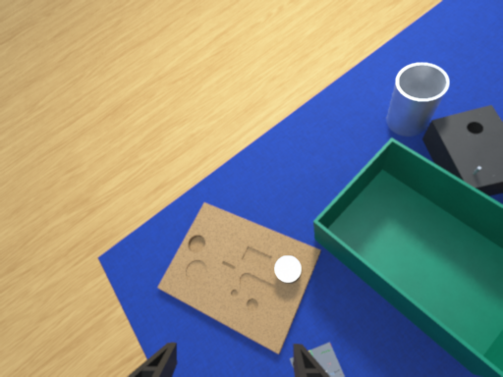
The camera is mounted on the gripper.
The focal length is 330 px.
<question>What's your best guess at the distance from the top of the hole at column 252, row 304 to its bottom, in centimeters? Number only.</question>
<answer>0.6</answer>
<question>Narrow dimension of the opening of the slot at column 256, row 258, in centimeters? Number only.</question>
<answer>2.3</answer>
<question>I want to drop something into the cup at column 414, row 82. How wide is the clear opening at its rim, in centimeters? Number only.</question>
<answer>6.6</answer>
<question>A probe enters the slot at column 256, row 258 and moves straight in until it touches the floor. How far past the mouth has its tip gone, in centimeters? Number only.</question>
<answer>0.3</answer>
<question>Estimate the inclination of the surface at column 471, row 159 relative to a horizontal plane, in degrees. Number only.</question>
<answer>0</answer>
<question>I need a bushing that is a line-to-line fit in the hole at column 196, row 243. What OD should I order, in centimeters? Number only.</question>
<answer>3.0</answer>
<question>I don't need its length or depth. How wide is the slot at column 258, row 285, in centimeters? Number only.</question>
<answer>2.1</answer>
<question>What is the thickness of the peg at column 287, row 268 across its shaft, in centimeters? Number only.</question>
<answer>3.7</answer>
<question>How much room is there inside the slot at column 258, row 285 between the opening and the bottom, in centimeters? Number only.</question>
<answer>0.3</answer>
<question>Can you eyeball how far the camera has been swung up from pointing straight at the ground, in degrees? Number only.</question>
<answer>27</answer>
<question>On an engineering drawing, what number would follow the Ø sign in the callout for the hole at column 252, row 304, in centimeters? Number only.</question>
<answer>1.8</answer>
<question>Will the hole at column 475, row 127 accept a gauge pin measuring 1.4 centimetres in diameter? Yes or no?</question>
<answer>yes</answer>
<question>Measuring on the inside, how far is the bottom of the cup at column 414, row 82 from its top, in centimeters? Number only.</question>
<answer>8.8</answer>
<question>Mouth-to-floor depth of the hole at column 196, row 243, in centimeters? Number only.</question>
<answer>0.9</answer>
